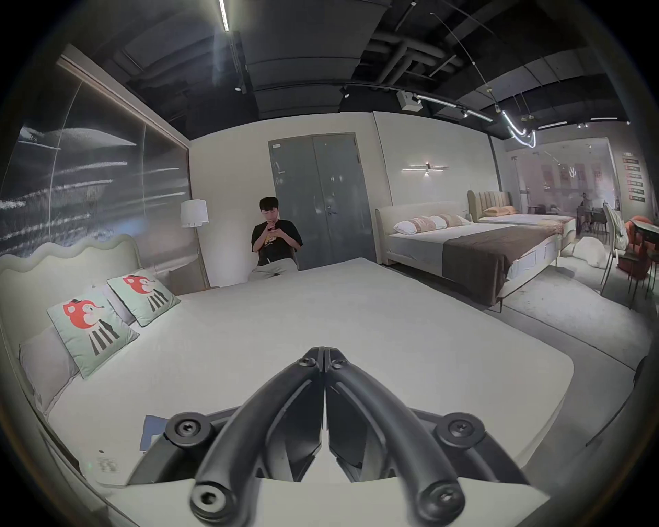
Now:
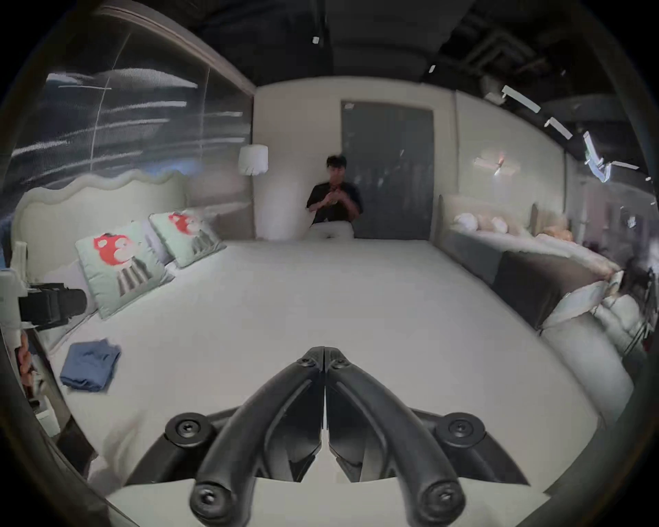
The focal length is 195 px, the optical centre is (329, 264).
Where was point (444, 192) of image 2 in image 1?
[379, 206]
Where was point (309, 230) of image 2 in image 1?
[255, 272]
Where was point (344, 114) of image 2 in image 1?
[272, 154]
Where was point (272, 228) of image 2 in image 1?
[222, 275]
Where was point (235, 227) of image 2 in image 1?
[186, 282]
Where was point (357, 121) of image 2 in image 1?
[286, 159]
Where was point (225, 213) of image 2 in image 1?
[175, 269]
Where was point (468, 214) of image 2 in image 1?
[405, 222]
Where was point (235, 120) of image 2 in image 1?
[174, 175]
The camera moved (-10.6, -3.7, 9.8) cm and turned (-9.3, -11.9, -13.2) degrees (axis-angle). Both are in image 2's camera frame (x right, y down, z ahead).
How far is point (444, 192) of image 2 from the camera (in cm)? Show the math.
Match in image 1: (379, 206)
Lens distortion: too large to triangulate
Depth ~ 260.9 cm
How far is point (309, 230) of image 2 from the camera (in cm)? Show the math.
Match in image 1: (255, 272)
Lens distortion: small
Without the rotation = (255, 272) rotated by (9.3, 11.9, 13.2) degrees = (301, 229)
Disparity in x = 301 - 309 = -8 px, too small to triangulate
Depth ~ 170.2 cm
